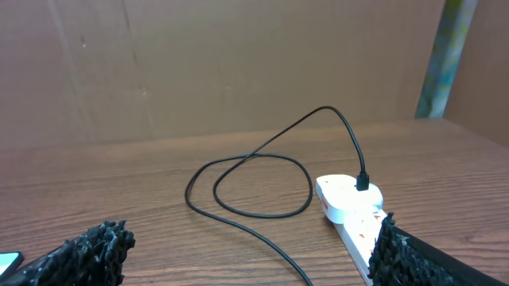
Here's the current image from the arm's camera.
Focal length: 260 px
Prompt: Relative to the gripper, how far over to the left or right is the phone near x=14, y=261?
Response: 0.283 m to the left

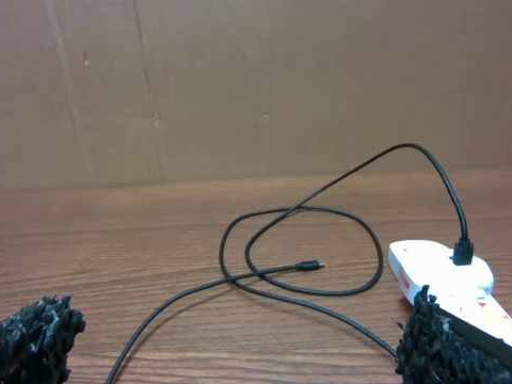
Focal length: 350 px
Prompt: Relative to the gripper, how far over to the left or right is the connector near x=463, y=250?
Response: 0.185 m to the right

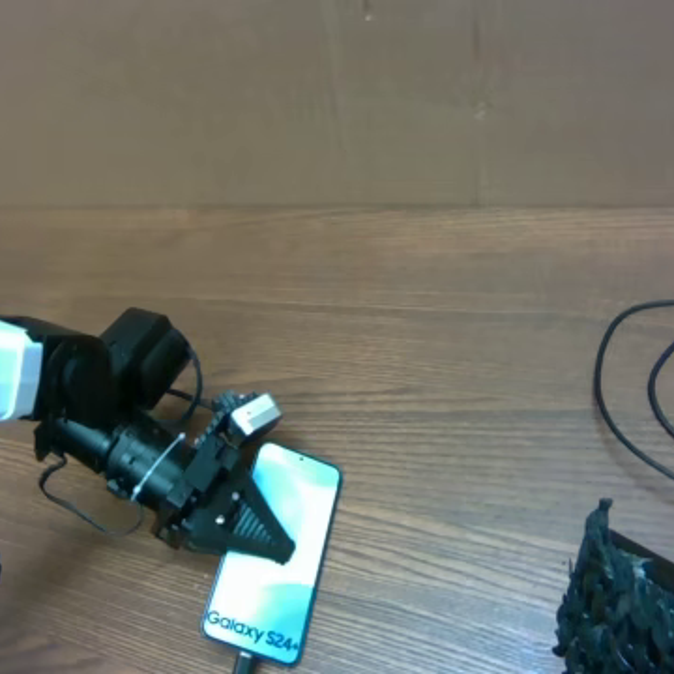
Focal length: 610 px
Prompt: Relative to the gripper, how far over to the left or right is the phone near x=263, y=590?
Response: 0.015 m to the left

